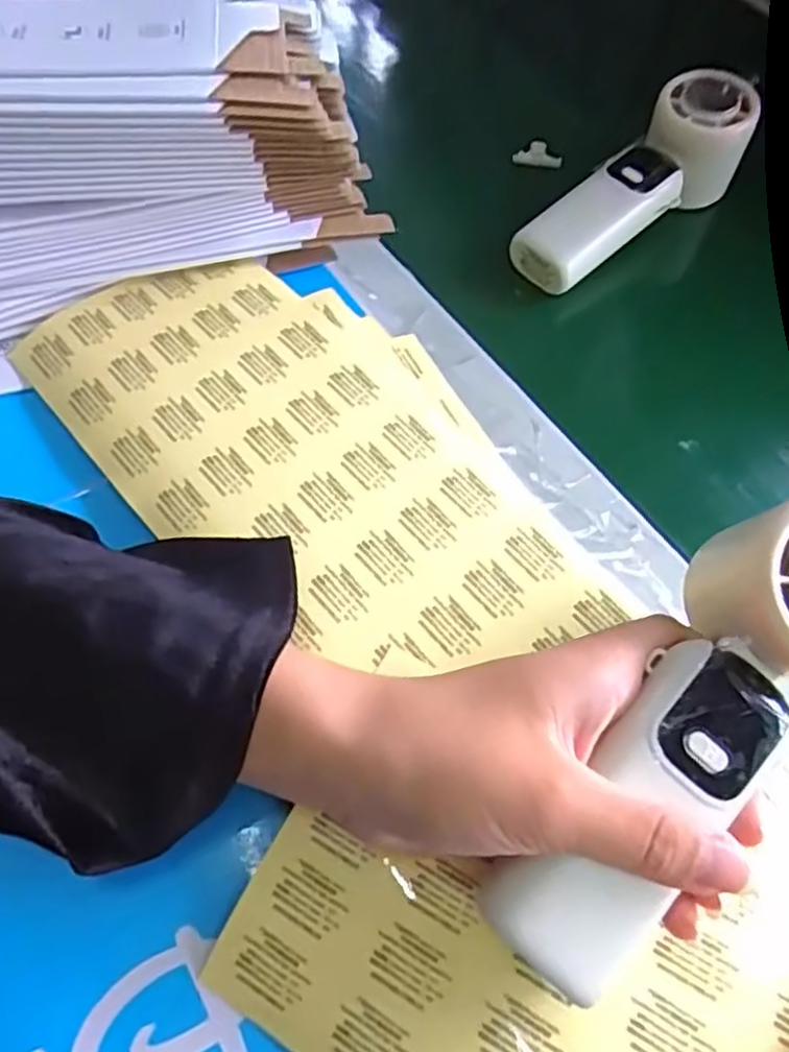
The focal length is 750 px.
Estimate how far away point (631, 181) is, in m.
0.396
